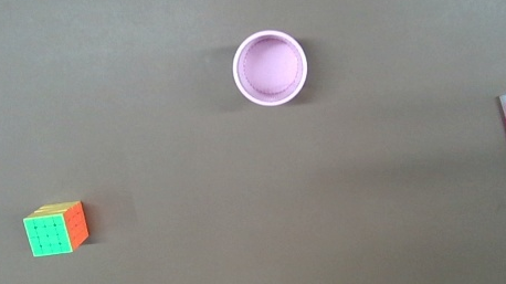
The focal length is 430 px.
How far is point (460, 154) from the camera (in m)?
0.64
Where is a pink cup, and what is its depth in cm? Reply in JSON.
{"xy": [271, 60], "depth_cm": 60.2}
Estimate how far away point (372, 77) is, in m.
0.61
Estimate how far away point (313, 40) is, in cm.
60.2
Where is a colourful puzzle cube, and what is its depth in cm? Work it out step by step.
Pixel: (58, 229)
Edge pixels: (51, 205), (61, 254)
Apparent size = √((61 − 51)² + (254 − 205)²) = 50 px
Physical size ≈ 7.4 cm
Distance = focal length × physical size / apparent size = 430 × 7.4 / 50 = 63.6 cm
